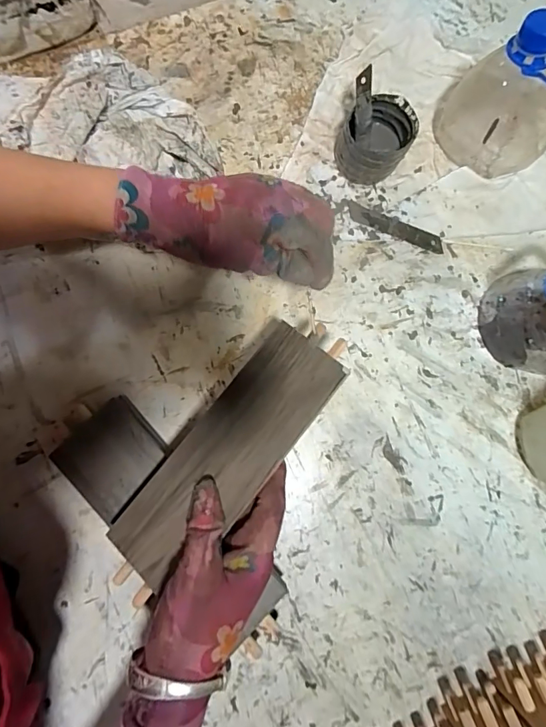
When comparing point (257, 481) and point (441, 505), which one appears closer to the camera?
point (257, 481)

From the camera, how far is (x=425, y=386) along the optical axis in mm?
413

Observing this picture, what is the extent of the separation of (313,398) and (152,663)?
0.600ft

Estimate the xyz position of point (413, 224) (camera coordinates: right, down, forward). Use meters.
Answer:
(0.140, -0.140, 0.417)

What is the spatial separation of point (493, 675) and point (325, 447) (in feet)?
0.72

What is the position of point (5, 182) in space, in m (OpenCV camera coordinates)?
(-0.168, -0.114, 0.257)

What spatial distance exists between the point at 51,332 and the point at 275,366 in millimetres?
217

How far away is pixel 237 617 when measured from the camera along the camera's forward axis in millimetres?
291

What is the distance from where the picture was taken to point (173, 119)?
0.38 meters

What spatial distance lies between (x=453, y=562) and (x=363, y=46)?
1.678ft

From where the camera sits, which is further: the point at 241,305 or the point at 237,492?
the point at 241,305

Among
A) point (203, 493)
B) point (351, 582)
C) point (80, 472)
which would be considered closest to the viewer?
point (203, 493)

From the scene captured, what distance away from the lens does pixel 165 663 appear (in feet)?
0.90

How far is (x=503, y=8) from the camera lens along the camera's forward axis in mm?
441

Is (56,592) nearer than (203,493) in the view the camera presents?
No

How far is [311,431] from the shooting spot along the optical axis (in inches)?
15.96

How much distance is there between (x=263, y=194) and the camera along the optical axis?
0.26 metres

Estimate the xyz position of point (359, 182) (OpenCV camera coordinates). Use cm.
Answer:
(8.8, -18.3, 41.7)

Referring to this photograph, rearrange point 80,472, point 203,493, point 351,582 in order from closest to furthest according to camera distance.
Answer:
1. point 203,493
2. point 80,472
3. point 351,582

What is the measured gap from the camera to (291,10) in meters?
0.44

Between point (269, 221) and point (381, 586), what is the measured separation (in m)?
0.32

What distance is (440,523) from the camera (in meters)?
0.41

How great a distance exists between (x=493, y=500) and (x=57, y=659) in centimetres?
38.0
